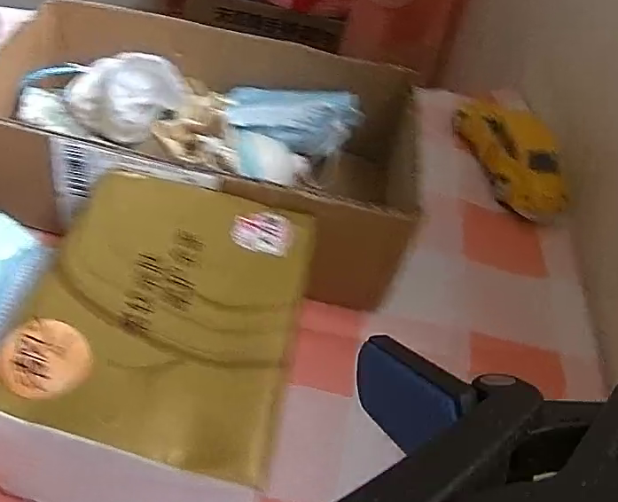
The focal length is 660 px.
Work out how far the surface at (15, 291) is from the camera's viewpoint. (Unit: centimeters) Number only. 25.0
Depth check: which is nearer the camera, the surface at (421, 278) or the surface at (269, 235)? surface at (269, 235)
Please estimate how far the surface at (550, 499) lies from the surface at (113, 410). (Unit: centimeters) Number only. 15.3
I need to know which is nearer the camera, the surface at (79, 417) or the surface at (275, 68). surface at (79, 417)
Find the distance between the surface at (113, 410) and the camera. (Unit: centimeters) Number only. 19.0
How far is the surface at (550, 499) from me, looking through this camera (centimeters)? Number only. 6.5
